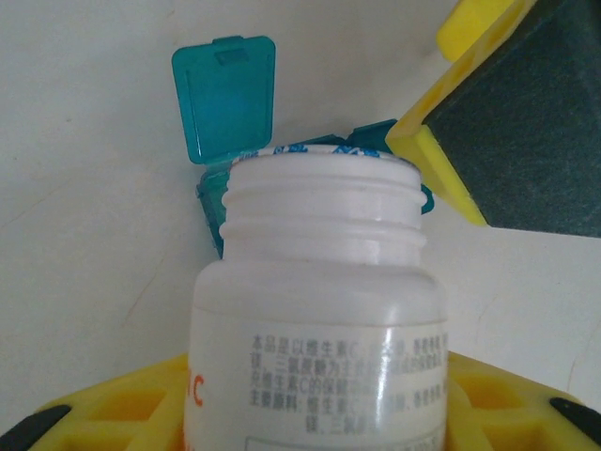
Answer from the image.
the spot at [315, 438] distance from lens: 49 millimetres
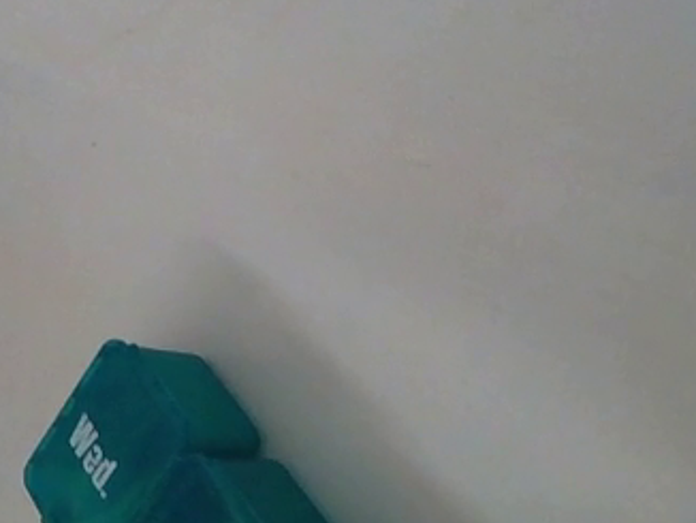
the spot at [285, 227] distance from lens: 162 millimetres
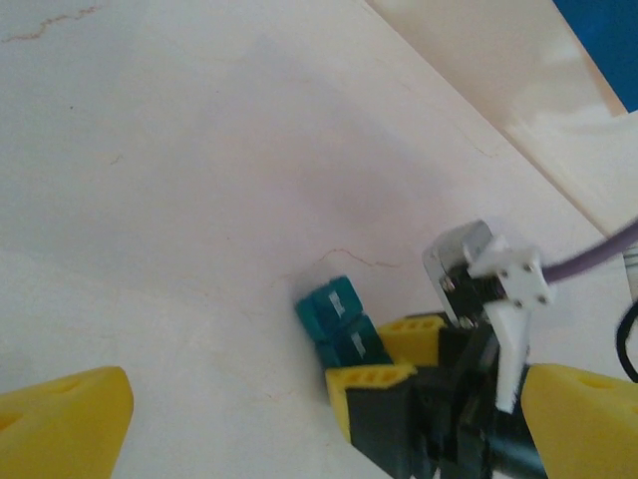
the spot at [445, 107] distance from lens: 464 millimetres
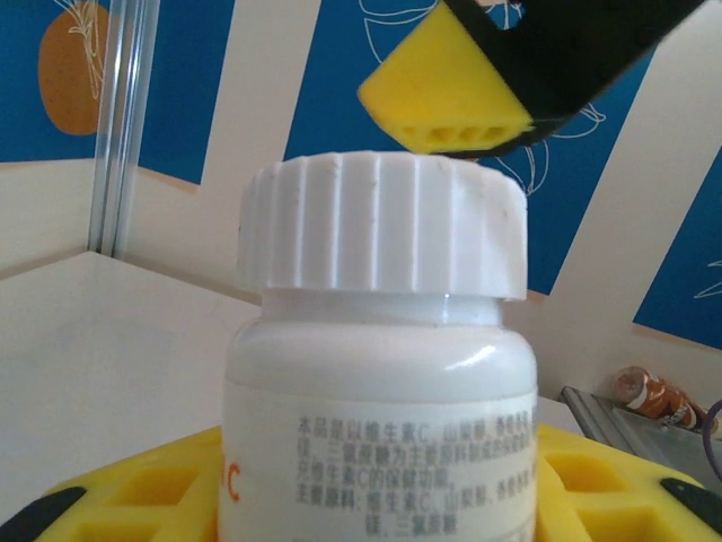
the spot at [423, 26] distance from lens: 159 millimetres
